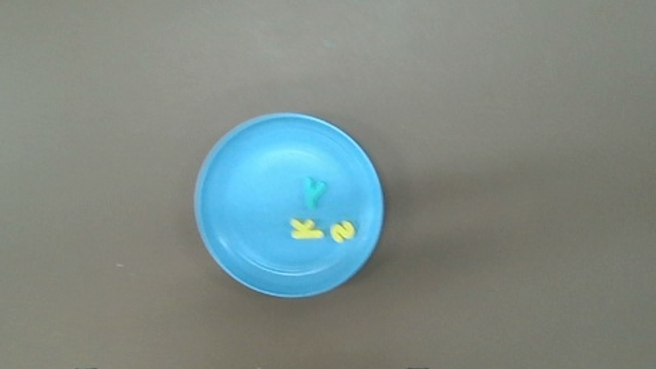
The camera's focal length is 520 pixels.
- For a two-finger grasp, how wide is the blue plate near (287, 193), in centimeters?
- 19.7 cm
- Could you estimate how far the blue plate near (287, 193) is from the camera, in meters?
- 0.560 m
